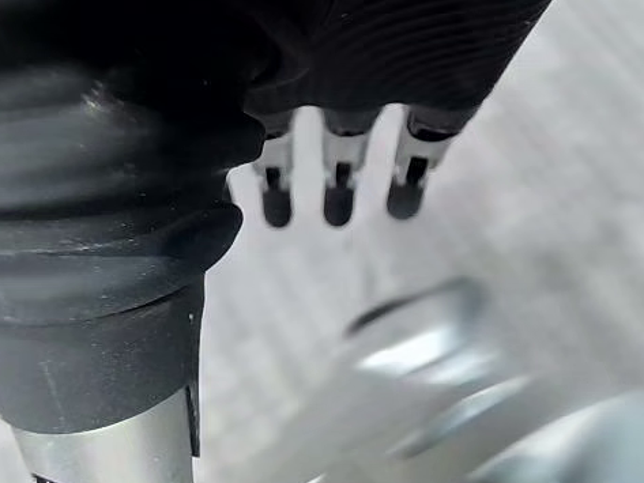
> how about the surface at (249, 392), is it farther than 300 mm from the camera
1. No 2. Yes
2
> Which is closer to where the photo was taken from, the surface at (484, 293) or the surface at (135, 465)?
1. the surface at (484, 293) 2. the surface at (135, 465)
2
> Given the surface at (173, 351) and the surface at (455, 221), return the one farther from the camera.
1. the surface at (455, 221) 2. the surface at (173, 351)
1
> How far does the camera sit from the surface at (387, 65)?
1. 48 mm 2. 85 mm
2
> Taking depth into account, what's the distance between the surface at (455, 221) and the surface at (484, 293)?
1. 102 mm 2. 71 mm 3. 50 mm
1
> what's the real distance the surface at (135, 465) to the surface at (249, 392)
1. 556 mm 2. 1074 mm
1
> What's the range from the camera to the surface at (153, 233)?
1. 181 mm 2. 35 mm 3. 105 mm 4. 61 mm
4
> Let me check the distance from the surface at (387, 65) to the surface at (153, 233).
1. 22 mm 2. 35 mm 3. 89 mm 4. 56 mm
4
